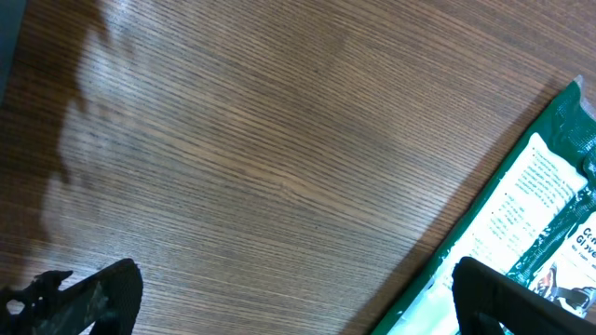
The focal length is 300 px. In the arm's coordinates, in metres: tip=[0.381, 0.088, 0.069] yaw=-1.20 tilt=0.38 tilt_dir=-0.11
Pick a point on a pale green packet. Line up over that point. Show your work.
Pale green packet: at (538, 180)
Where the gripper would land: (271, 208)
Gap right in the picture ≈ 0.181 m
Gap up in the picture ≈ 0.014 m
Picture right, in the arm's axes = (cos(yaw), sin(yaw)) = (cos(-1.20), sin(-1.20)) = (0.362, -0.932)
Picture up, in the arm's axes = (-sin(yaw), cos(yaw)) = (0.932, 0.362)
Move = gap right · picture right + gap up · picture up = 0.181 · (0.362, -0.932) + 0.014 · (0.932, 0.362) = (0.079, -0.164) m
Goal = tip + move = (0.381, 0.088) + (0.079, -0.164) = (0.460, -0.076) m
Distance to move = √(0.079² + (-0.164)²) = 0.182 m
Already lined up (within 0.02 m)? 0.182 ≥ 0.02, so no
